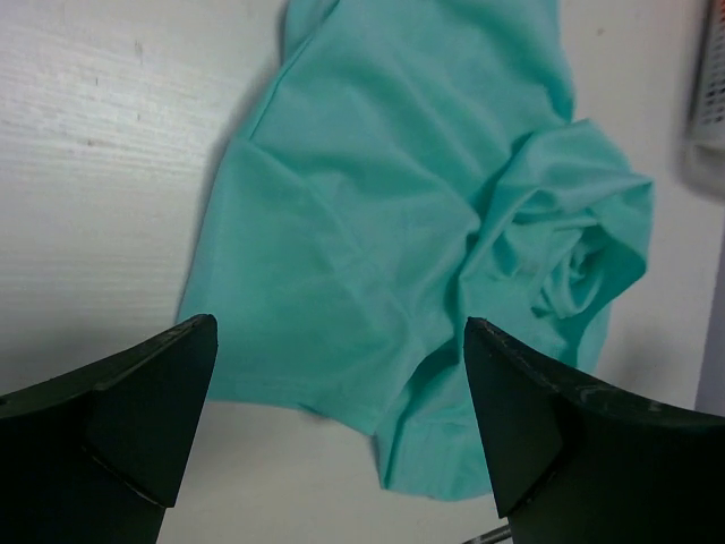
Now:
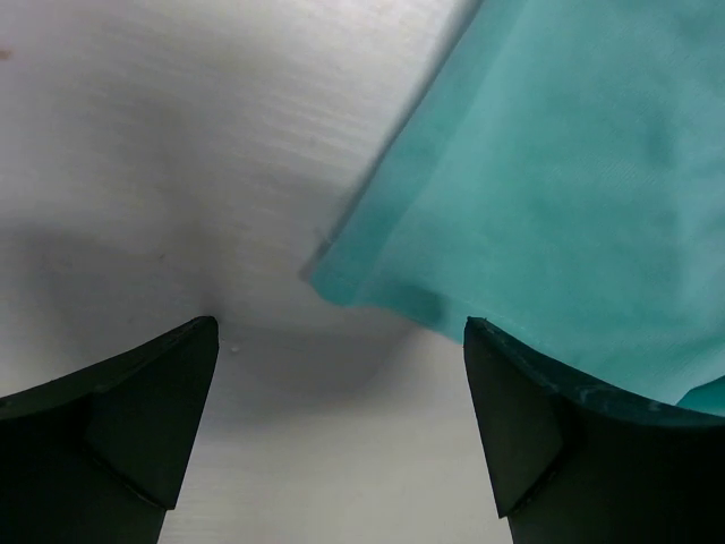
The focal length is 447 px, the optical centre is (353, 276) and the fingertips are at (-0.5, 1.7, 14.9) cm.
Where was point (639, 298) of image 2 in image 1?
[354, 339]
